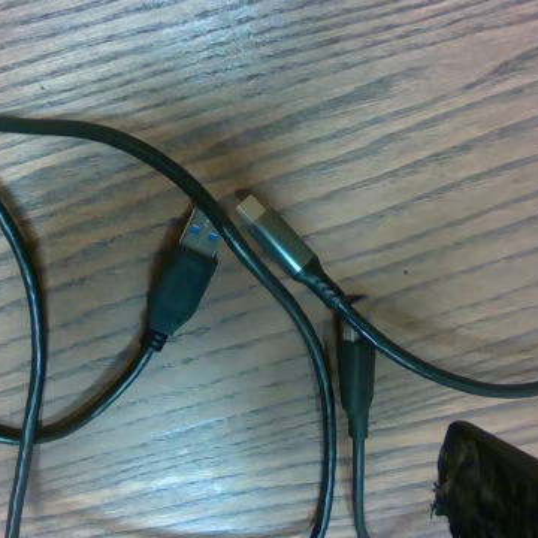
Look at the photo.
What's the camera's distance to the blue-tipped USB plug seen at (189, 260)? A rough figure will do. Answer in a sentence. The camera is 15cm from the blue-tipped USB plug seen at (189, 260).
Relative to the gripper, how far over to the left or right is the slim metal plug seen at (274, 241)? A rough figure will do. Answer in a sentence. It comes to 2cm right.
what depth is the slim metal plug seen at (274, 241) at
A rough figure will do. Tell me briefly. Roughly 15cm.
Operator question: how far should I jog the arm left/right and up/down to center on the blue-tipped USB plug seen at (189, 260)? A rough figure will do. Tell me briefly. 1cm left and 1cm up in the gripper's own frame.
